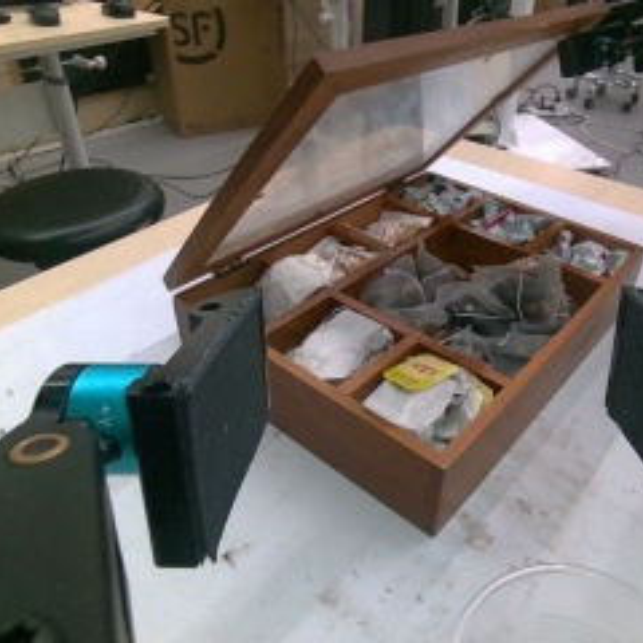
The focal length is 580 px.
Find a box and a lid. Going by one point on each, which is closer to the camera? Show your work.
Box: pixel (221, 44), depth ≈ 235.4 cm
Lid: pixel (387, 100), depth ≈ 27.4 cm
Depths: 27.4 < 235.4
Closer: lid
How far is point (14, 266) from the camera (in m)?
1.646
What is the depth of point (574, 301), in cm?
38.3
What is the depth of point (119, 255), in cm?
48.9
